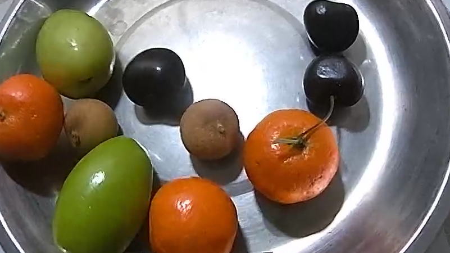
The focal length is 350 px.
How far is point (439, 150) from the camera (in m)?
0.11
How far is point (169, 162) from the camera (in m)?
0.16
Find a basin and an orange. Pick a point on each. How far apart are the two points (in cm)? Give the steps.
Basin: pixel (412, 103), depth ≈ 13.4 cm
Orange: pixel (192, 225), depth ≈ 11.7 cm
Offset in the image plane ≈ 11.2 cm
Depth offset = 13.4 − 11.7 = 1.7 cm
Total distance = √(offset in the image plane² + depth offset²) = √(11.2² + 1.7²) = 11.3 cm
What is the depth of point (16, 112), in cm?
13.2
